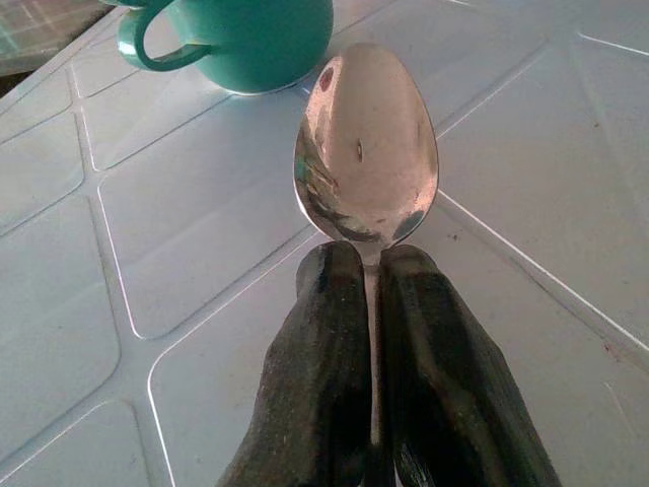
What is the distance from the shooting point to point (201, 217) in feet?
0.48

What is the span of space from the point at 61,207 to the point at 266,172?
0.298 ft

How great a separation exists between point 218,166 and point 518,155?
0.364ft

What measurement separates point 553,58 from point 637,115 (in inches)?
1.75

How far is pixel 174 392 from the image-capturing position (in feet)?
0.35

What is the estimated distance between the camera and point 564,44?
16.8 cm

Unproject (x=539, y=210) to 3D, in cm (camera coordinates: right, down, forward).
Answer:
(6.3, -0.8, 11.9)

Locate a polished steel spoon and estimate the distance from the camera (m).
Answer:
(366,143), 0.114 m

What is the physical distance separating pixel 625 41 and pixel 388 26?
4.10 inches

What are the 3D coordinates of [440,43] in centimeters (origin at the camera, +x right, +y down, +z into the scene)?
(5.5, -9.1, 19.0)

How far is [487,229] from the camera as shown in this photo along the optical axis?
11.8 cm

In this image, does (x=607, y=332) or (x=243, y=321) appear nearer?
(x=607, y=332)

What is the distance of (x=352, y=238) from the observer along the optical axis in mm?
113

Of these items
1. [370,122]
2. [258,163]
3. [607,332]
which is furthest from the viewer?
[258,163]

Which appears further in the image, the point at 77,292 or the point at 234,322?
the point at 77,292

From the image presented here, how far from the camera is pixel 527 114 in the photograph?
5.76 inches

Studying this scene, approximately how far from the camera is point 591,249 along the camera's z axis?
108mm

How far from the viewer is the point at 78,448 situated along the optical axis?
10.2 centimetres
